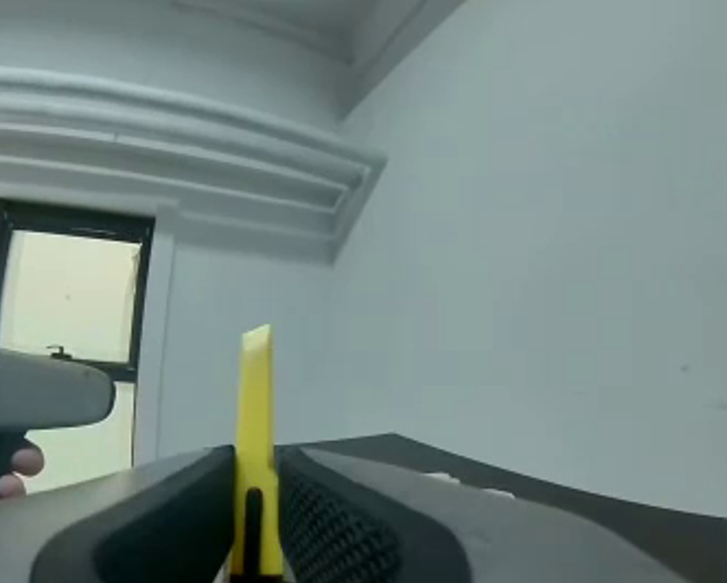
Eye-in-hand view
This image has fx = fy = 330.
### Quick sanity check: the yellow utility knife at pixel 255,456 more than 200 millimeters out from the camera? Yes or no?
no

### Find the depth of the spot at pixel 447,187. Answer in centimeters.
143.6 centimeters

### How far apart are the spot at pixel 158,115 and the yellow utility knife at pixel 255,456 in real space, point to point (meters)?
1.742 meters

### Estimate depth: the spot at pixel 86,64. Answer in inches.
49.6 inches

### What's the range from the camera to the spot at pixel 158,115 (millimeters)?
1267 millimeters

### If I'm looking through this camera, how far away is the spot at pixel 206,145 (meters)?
1.464 meters

